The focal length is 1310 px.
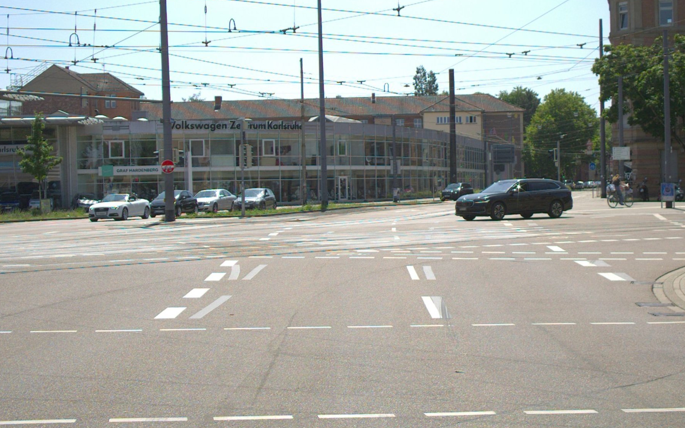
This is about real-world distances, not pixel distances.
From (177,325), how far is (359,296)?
13.8 ft

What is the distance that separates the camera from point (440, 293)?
19257 mm

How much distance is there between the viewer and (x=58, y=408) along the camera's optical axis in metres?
9.12

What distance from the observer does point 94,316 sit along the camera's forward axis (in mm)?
16156

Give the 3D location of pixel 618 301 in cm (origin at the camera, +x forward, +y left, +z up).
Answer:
(1822, -382, -120)

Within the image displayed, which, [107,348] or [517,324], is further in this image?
[517,324]

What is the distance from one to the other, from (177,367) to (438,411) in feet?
10.1

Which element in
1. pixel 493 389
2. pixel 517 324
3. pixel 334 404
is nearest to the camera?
pixel 334 404

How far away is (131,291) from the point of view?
19639 millimetres

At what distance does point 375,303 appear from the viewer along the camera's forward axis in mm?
17805

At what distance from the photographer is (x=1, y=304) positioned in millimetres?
17651

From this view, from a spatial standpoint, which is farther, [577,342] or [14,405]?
[577,342]

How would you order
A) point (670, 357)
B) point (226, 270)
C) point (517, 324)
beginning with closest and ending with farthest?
point (670, 357) → point (517, 324) → point (226, 270)

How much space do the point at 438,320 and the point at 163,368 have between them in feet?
16.8

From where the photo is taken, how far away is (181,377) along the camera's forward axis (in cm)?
1084

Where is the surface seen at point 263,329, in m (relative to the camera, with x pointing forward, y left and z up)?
(14.67, 0.89, -1.28)

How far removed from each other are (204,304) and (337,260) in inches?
326

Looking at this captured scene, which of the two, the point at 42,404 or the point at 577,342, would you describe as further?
the point at 577,342

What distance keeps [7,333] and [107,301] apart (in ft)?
13.1

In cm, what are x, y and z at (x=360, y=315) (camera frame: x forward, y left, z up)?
(1620, -22, -124)

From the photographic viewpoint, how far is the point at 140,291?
64.6 ft

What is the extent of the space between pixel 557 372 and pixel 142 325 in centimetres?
573

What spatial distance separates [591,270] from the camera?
23259mm
